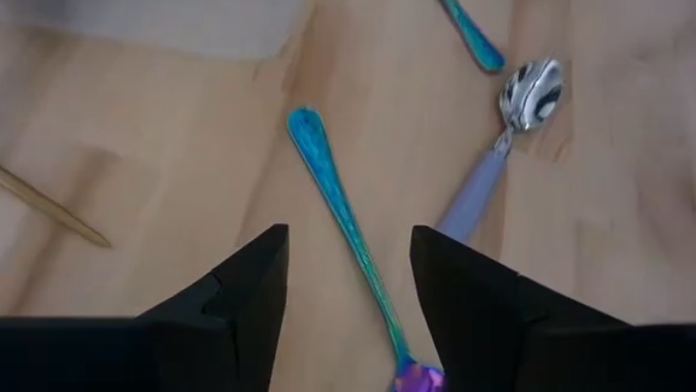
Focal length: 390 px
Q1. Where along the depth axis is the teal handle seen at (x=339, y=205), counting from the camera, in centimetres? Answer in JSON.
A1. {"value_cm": 20.2}

